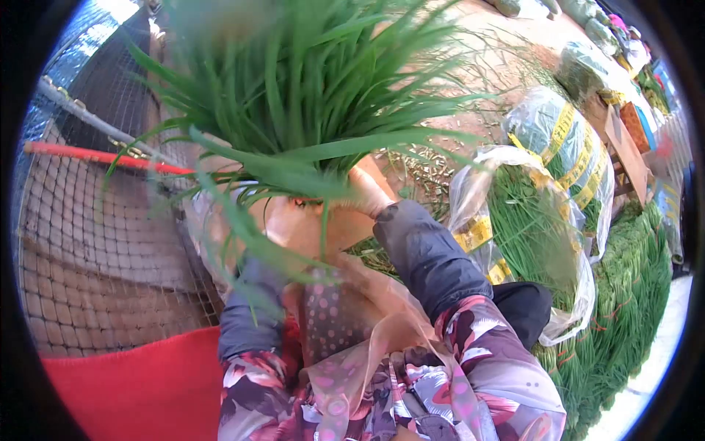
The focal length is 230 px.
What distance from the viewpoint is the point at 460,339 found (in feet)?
0.705

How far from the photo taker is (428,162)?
2.598 ft

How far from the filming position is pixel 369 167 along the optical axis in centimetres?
53.8

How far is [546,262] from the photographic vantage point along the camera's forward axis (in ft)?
1.604

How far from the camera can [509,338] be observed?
179 millimetres

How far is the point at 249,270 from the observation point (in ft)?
1.091

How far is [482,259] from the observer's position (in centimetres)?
55.7

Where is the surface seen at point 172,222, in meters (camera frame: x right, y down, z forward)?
(-0.644, 0.011, 0.604)

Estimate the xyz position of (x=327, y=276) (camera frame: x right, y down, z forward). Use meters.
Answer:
(-0.050, 0.103, 0.398)

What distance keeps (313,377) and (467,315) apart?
0.673ft

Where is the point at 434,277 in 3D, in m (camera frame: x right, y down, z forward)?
(0.109, 0.081, 0.292)

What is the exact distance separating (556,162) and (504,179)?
0.251 meters

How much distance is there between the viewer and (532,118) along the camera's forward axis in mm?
523

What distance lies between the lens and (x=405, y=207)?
0.353 m

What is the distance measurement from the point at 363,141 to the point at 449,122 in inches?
33.38

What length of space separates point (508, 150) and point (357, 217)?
46.0 centimetres

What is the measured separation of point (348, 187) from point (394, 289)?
289 millimetres
